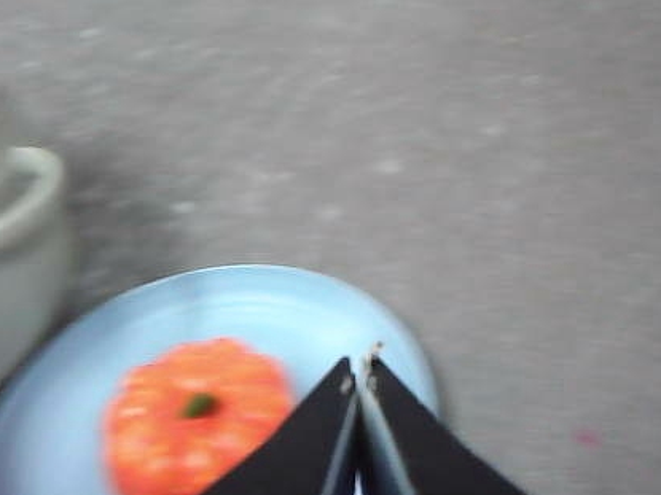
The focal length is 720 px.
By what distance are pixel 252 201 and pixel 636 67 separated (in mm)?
339

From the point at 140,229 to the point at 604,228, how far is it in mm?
295

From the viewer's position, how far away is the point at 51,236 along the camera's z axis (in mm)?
353

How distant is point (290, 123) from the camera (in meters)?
0.557

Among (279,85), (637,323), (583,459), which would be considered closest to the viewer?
(583,459)

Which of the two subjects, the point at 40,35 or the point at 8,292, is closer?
the point at 8,292

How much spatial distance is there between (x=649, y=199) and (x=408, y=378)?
22.1cm

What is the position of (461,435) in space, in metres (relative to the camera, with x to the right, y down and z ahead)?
(0.062, 0.089, 0.341)

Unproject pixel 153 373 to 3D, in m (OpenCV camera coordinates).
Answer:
(-0.075, 0.053, 0.309)

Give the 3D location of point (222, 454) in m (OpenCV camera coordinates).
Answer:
(-0.042, 0.080, 0.282)

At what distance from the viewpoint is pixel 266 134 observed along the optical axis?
0.548m

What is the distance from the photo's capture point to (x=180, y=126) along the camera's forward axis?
56.4cm

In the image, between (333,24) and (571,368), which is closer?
(571,368)

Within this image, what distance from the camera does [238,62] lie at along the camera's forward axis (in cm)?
63.6

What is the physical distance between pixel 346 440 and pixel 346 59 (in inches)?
22.03

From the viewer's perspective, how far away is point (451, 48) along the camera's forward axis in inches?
24.78

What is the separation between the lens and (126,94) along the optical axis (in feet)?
1.991

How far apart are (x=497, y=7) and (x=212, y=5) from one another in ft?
0.935

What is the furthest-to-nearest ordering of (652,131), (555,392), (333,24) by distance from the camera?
1. (333,24)
2. (652,131)
3. (555,392)

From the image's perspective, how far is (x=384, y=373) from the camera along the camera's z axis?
0.119m

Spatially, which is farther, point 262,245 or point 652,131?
point 652,131

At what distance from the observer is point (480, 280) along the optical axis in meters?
0.415

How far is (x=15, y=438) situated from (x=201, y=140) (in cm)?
27.1
